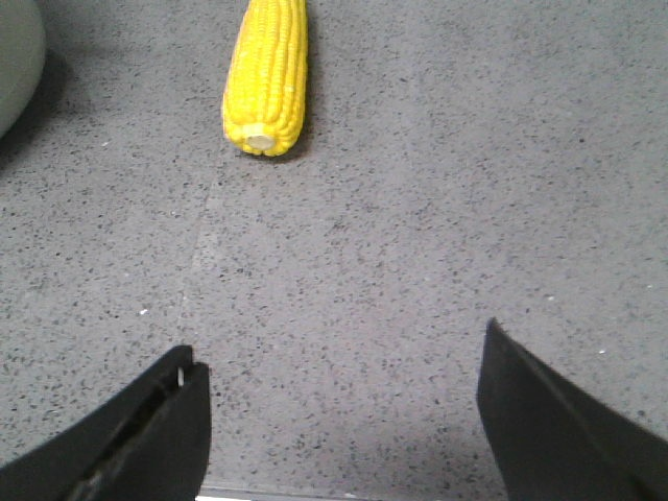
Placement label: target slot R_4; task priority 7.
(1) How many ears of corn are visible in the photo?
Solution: There is one ear of corn visible.
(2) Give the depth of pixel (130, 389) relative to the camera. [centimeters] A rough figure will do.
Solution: 9 centimeters or so.
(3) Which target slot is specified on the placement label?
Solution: The specified target slot is R_4.
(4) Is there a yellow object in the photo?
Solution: Yes, there is a yellow object in the photo.
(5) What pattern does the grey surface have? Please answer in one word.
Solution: Speckled
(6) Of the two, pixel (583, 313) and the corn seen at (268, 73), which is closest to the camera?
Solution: Pixel (583, 313) is the nearer one.
